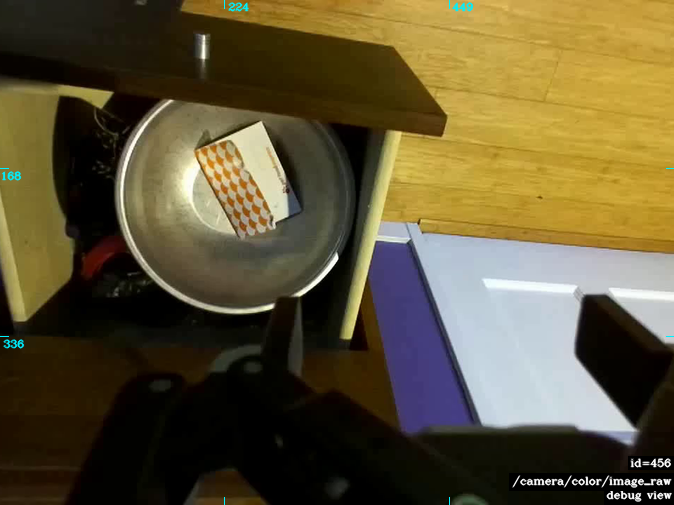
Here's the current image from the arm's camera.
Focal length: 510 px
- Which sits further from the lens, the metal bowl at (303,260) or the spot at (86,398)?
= metal bowl at (303,260)
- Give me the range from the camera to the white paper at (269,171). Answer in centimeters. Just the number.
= 48.3
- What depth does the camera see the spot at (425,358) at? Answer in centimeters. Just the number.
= 110.4
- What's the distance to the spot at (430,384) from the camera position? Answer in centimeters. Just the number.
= 103.9
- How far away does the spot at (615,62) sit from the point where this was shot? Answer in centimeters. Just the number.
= 135.4
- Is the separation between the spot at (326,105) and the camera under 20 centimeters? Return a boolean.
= False
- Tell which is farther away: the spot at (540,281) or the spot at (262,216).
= spot at (540,281)
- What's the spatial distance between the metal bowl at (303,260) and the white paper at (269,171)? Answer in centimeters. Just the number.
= 9.0
